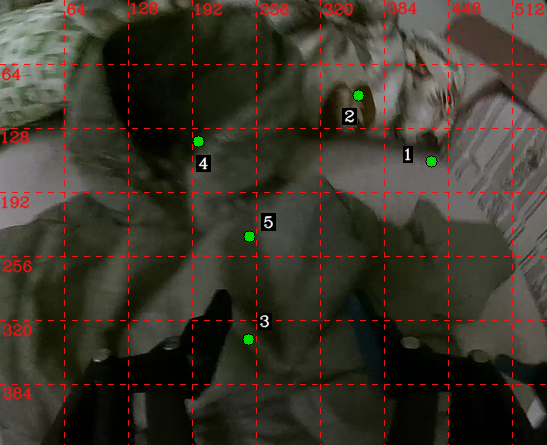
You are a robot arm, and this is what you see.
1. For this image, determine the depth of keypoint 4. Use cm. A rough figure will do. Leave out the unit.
29
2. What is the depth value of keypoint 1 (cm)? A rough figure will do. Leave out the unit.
56
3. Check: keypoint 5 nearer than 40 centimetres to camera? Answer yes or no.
Yes
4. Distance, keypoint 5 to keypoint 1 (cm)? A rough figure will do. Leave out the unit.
58
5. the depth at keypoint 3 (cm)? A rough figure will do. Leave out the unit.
17
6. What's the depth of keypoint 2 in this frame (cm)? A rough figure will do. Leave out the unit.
40
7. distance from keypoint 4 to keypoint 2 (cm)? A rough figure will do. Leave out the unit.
30
